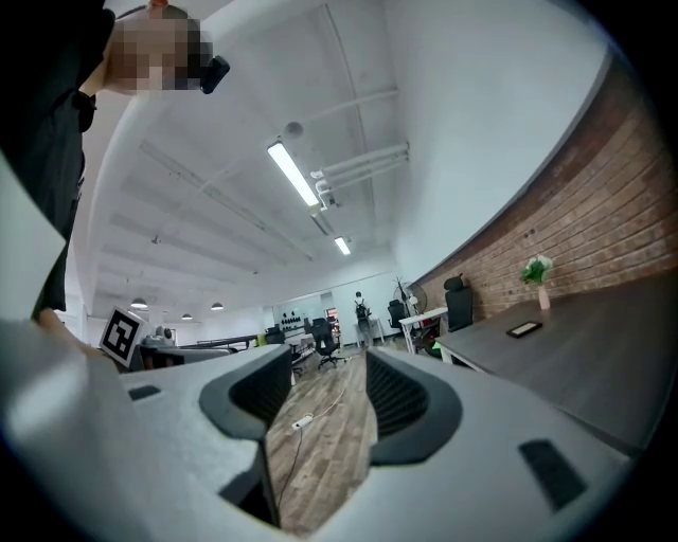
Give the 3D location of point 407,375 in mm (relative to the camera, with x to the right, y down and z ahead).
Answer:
(34, 47, 60)

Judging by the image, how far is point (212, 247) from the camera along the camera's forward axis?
3.591 metres

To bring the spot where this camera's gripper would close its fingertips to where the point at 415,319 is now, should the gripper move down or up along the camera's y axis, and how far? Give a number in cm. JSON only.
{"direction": "down", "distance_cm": 70.7}

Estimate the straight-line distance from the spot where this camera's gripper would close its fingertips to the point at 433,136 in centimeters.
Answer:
188.3

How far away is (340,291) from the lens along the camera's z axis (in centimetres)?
528.2

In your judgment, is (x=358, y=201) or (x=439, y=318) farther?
(x=358, y=201)

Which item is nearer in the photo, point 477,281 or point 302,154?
point 477,281

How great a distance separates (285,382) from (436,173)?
1.984m

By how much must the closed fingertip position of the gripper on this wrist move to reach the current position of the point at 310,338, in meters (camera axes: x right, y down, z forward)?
(-0.560, 1.806, 4.066)

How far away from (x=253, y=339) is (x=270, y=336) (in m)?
0.391

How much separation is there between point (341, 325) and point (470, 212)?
15.200 feet

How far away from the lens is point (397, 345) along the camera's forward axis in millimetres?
3722

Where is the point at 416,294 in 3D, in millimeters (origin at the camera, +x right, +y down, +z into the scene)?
(2296, 659, 3994)

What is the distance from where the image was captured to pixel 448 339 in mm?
872

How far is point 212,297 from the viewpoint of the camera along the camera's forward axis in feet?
18.784

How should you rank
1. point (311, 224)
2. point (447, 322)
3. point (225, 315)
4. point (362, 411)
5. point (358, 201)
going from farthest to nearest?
point (225, 315)
point (311, 224)
point (358, 201)
point (447, 322)
point (362, 411)

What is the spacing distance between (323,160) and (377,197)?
1.410 metres

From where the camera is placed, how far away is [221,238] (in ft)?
11.125

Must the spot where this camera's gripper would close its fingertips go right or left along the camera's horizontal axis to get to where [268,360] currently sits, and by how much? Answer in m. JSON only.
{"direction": "left", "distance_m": 0.025}

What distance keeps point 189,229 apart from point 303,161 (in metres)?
2.849

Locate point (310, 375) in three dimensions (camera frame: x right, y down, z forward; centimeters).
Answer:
(-44.2, 224.6, 305.7)

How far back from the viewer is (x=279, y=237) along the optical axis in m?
3.935

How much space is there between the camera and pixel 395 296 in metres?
4.916

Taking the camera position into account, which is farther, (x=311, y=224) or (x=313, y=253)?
(x=313, y=253)

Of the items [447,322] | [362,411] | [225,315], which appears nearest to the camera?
[362,411]

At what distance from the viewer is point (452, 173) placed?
3.583 ft

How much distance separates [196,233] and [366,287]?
4.938 m
